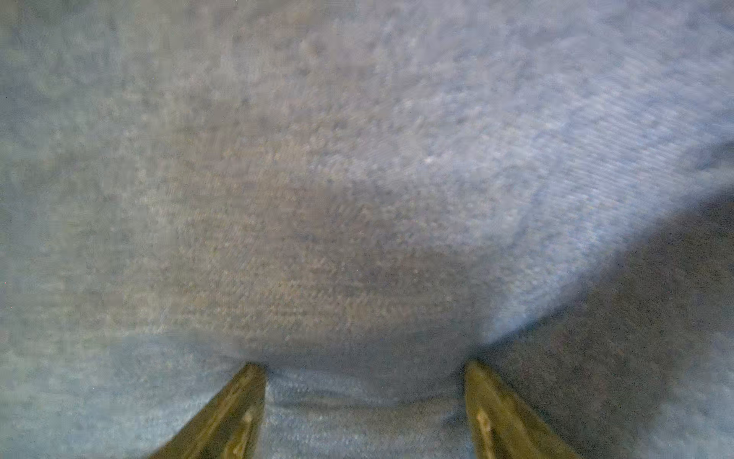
[request] How far from the camera would you say the spot at pixel 565,93 is? (Unit: metres) Number only.
[reply] 0.074
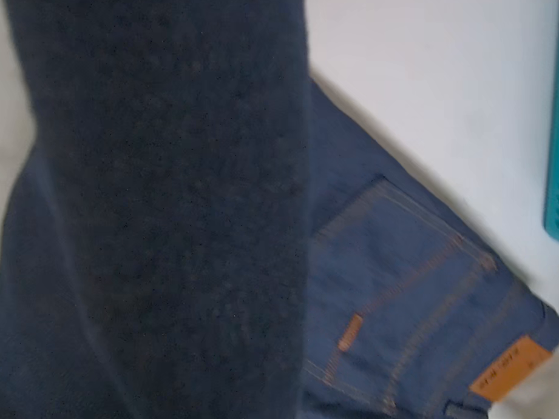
[request] How far from the camera would you say the spot at pixel 555,30 is? (Unit: metres) Number only.
[reply] 0.402
